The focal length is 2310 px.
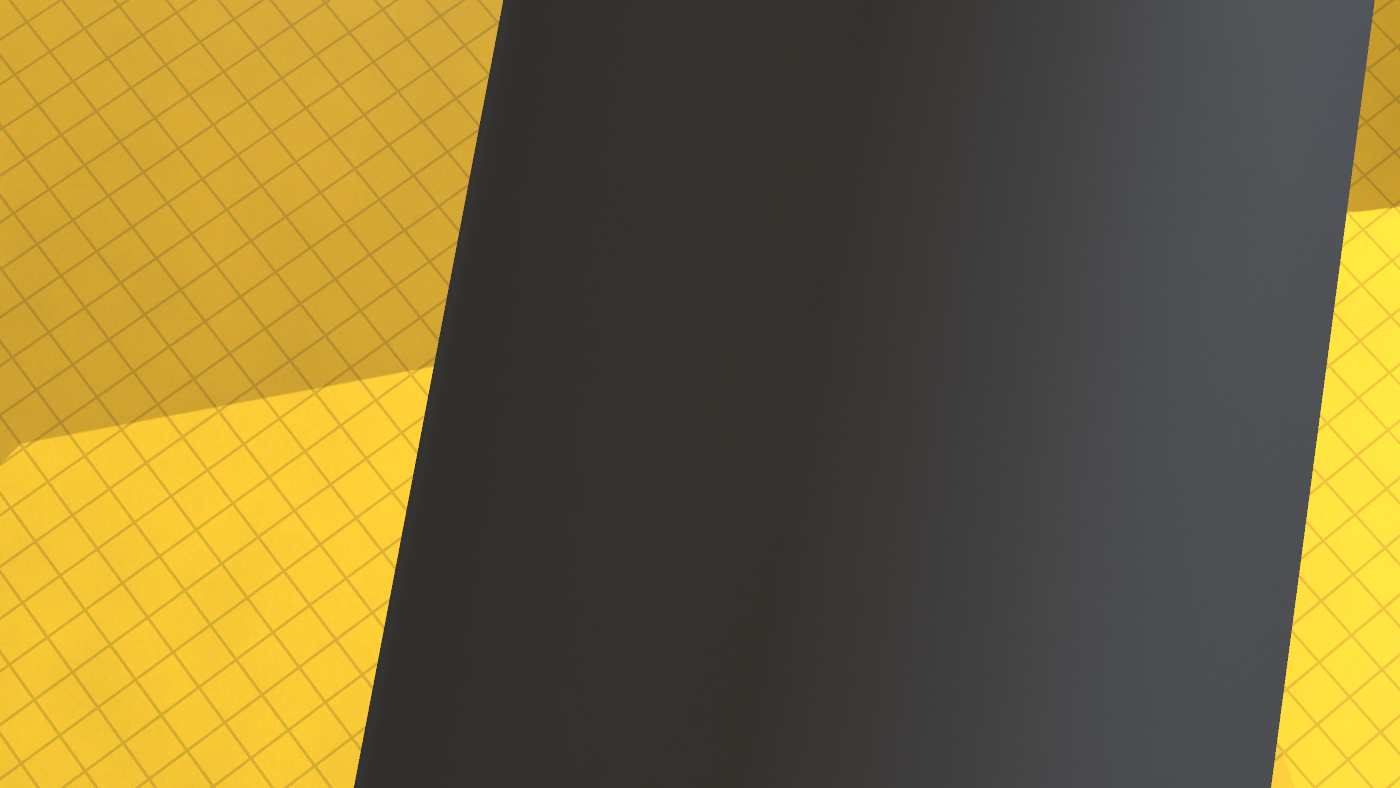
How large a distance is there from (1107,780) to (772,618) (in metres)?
0.023

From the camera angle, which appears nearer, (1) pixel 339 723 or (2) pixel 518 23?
(2) pixel 518 23

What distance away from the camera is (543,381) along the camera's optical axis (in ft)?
0.489

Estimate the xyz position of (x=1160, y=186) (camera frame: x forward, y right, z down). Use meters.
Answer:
(0.145, 0.029, -0.013)

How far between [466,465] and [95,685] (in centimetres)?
33.8

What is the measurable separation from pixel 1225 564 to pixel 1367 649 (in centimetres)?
34.8

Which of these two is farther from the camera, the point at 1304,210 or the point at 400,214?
the point at 400,214

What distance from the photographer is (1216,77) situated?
0.148 meters

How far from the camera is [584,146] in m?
0.152

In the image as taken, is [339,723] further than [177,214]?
No

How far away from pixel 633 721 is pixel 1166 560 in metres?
0.035

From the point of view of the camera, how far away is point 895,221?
0.142m

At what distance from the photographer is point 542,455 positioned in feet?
0.483

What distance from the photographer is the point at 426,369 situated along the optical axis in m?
0.492

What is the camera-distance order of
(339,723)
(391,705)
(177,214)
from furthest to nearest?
(177,214), (339,723), (391,705)

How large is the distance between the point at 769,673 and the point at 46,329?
384 millimetres

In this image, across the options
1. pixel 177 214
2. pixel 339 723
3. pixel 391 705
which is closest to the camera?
pixel 391 705

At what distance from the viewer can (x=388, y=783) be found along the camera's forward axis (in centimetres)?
15.2

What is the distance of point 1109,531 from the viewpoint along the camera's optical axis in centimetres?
14.2

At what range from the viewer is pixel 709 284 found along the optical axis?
14.4 cm

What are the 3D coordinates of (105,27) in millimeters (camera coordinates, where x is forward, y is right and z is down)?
(515, -133, -82)

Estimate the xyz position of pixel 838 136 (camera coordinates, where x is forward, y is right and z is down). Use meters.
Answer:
(0.142, 0.009, -0.016)
